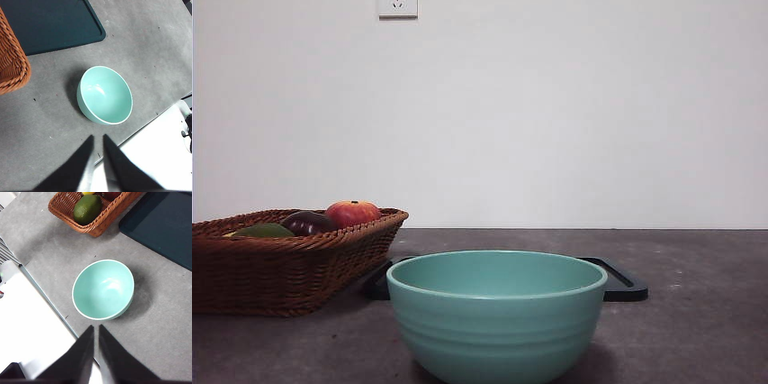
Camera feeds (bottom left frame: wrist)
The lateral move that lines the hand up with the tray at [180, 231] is 172 mm to the right.
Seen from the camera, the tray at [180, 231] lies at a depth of 369 mm.
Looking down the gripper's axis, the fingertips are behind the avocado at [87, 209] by 359 mm.
